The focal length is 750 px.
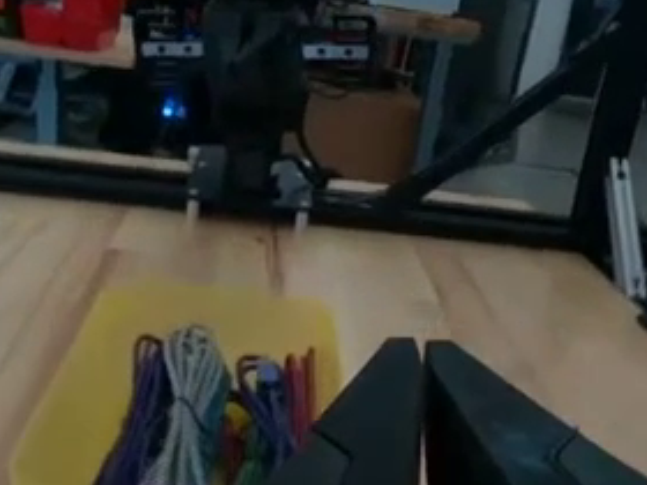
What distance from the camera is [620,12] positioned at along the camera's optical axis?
724 mm

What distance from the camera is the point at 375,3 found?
2.374m

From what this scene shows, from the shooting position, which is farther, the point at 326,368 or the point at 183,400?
the point at 326,368

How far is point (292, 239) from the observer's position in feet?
2.388

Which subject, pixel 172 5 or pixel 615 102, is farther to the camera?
pixel 615 102

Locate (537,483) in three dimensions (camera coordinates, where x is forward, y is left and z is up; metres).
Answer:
(0.064, -0.019, -0.021)

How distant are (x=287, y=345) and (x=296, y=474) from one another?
0.375 metres

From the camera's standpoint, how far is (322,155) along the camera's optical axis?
2.506m

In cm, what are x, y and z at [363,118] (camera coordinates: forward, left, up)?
(249.2, -13.8, 41.0)

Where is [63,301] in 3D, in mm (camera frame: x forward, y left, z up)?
(542, 184, -42)

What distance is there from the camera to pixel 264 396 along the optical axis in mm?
385

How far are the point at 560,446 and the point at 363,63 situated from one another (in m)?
0.534

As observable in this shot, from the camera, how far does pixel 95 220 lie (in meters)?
0.703

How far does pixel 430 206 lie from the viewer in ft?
2.732

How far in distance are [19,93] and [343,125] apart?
203.7 cm

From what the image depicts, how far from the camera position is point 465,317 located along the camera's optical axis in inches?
23.94

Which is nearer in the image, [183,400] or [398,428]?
[398,428]

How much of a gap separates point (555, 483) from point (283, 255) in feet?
2.043

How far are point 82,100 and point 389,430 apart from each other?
353.4 cm

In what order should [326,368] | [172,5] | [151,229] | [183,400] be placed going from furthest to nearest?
1. [151,229]
2. [172,5]
3. [326,368]
4. [183,400]

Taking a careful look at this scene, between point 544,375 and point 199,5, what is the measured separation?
1.257 ft

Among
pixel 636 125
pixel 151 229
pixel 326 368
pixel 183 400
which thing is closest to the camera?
pixel 183 400

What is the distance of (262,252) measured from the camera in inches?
26.89
